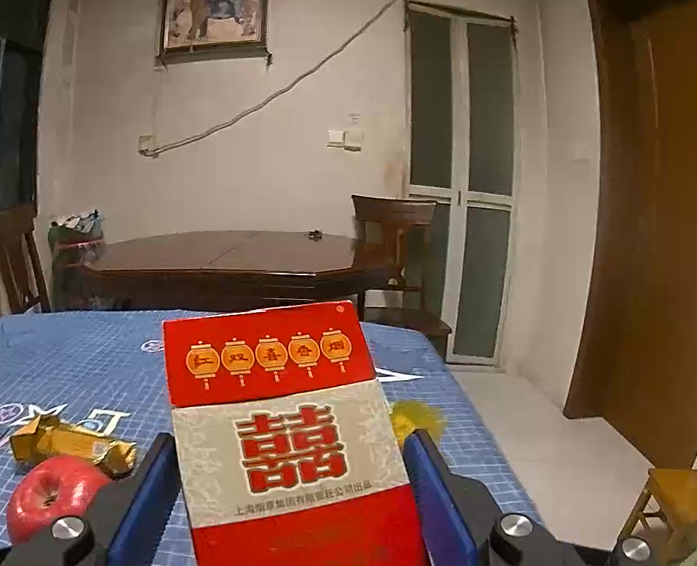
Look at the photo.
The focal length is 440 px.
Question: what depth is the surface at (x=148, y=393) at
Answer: Roughly 0.36 meters

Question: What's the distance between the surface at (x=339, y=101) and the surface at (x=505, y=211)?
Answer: Roughly 0.93 meters

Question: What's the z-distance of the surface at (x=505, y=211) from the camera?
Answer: Roughly 2.03 meters

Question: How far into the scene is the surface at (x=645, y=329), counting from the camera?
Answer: Roughly 1.41 meters

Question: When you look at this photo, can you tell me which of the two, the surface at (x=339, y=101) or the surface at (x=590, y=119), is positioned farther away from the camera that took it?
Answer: The surface at (x=339, y=101)

